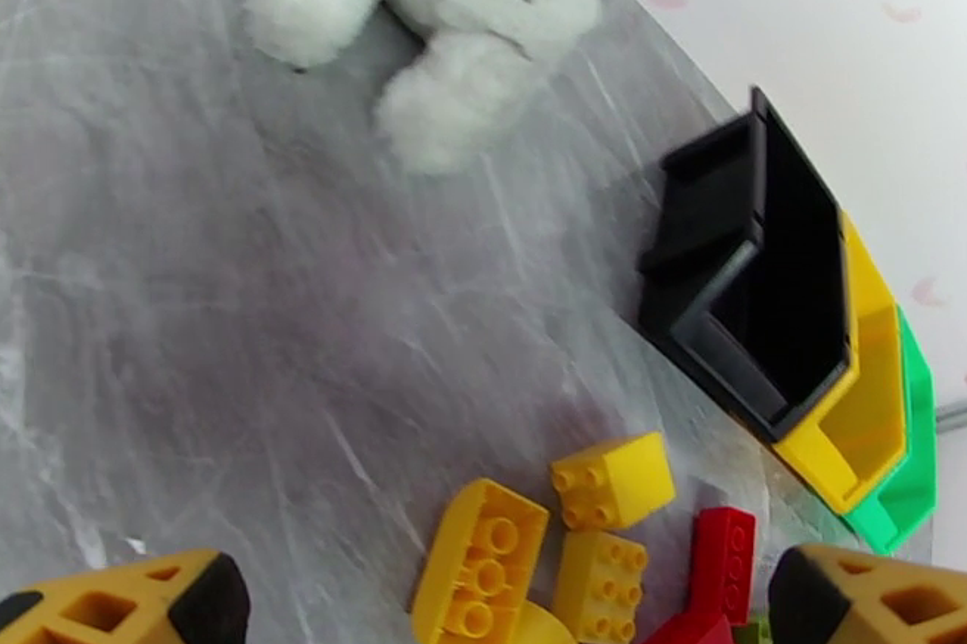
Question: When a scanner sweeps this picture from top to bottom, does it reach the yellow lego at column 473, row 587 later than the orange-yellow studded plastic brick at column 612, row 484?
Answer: Yes

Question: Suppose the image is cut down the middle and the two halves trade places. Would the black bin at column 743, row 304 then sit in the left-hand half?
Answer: Yes

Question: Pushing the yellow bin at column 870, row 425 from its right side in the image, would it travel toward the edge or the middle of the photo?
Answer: The middle

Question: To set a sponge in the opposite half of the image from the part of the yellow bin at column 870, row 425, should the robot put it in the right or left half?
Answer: Left

